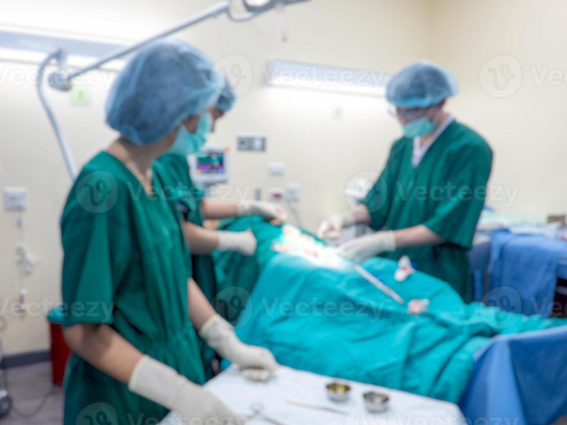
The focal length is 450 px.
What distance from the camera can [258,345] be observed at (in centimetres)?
177

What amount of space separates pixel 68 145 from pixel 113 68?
0.62m

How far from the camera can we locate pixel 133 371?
992 millimetres

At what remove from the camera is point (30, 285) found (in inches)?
119

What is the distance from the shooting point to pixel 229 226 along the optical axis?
256cm

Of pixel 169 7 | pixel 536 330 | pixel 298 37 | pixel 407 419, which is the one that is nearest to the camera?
pixel 407 419

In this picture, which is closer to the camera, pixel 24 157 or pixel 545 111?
pixel 24 157

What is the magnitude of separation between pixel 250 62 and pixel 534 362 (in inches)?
119

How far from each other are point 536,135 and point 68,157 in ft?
11.8

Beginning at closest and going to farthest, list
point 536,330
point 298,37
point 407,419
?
point 407,419
point 536,330
point 298,37

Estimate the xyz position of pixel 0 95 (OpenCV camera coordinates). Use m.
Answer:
(-1.81, -0.75, 2.78)

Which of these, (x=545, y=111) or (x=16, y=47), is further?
(x=545, y=111)

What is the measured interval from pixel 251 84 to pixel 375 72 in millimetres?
1294

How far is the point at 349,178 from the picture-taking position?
4.30 metres

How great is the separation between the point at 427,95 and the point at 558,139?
2.12 meters

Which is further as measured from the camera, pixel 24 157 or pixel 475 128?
pixel 475 128

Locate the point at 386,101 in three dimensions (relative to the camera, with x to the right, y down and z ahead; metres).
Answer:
(1.01, -1.09, 4.45)

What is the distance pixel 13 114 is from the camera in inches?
111

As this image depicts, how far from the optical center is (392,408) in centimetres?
112

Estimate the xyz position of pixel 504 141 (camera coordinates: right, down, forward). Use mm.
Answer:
(1992, -644, 4122)

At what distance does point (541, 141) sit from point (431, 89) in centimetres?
217

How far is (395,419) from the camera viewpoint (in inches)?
42.3

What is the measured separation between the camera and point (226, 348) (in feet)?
4.51
